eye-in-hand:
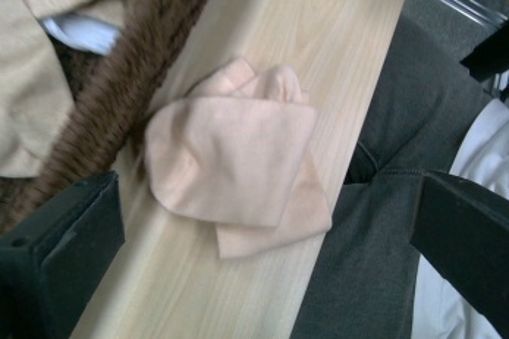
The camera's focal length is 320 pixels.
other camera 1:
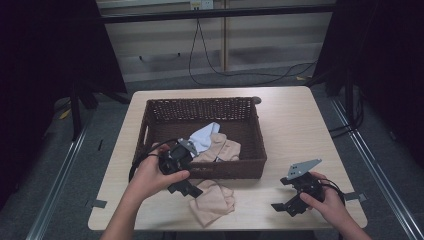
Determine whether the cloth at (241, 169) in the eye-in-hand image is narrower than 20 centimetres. Yes.
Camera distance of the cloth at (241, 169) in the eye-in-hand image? Approximately 19.8 centimetres.
